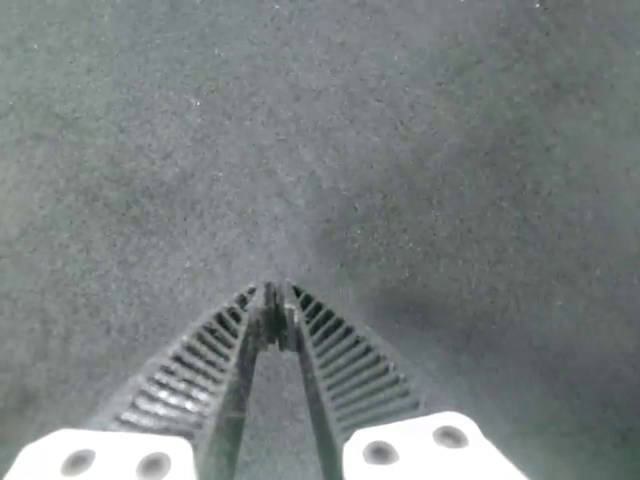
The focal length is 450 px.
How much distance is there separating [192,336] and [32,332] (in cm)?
10.8

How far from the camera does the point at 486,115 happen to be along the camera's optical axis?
0.154m

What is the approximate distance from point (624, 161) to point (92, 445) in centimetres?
16.3

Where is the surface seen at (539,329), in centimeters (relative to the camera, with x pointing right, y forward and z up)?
(7.1, 14.3, -3.0)

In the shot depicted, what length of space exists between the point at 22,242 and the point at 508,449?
0.615 ft

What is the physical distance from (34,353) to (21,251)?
0.129 feet

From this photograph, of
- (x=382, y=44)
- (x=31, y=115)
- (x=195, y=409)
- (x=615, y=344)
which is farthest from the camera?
(x=31, y=115)

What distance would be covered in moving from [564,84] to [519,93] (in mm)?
14

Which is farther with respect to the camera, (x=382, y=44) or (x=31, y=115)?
(x=31, y=115)

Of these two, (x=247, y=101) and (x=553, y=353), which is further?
(x=247, y=101)

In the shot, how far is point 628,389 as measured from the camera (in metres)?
0.137

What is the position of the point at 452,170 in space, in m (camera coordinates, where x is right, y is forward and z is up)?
(0.047, 0.154, 0.021)

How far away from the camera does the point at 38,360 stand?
0.555ft

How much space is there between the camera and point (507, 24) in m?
0.157

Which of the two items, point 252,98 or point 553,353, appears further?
point 252,98

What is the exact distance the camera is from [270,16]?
172 mm

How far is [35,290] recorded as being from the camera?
173 mm

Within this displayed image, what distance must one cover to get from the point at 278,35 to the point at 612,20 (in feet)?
0.377

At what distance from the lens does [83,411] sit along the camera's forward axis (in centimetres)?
16.4

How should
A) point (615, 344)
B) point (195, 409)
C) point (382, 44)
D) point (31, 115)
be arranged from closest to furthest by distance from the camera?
point (195, 409) → point (615, 344) → point (382, 44) → point (31, 115)

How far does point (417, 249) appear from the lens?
15.2cm

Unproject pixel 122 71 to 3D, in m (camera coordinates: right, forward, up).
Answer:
(-0.076, 0.180, 0.064)

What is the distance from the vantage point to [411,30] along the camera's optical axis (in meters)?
0.162
